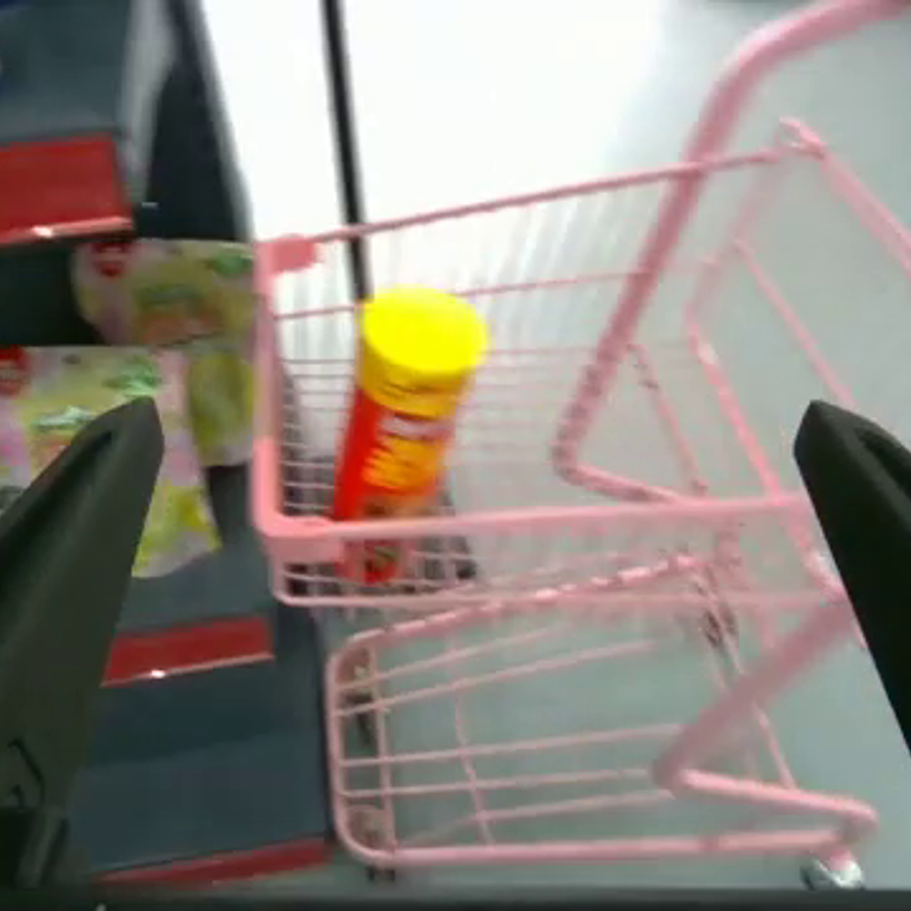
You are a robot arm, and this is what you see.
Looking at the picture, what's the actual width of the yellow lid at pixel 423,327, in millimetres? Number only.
65
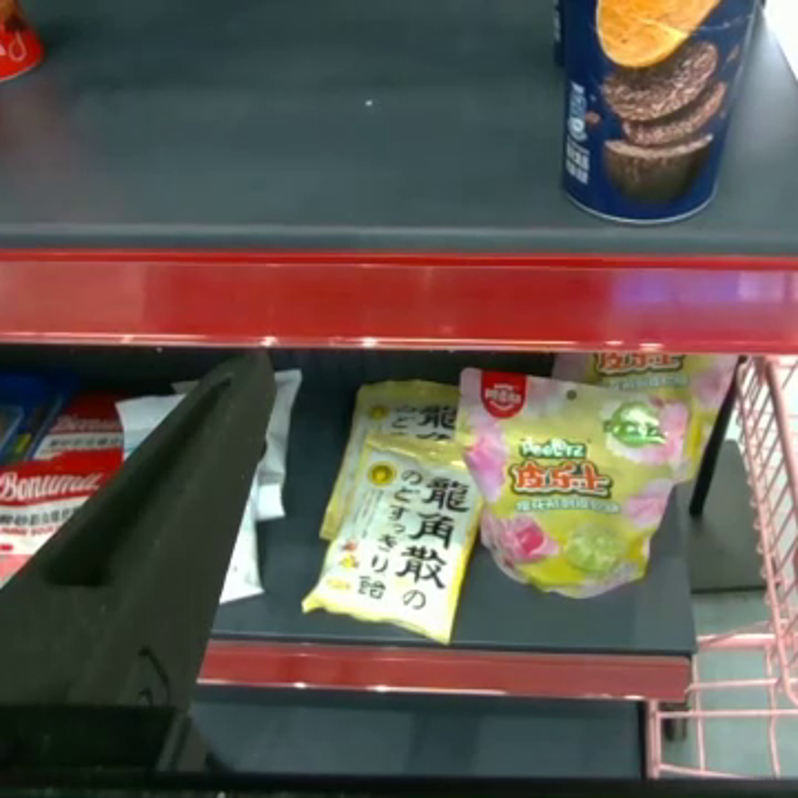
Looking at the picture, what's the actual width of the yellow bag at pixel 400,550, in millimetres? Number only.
119
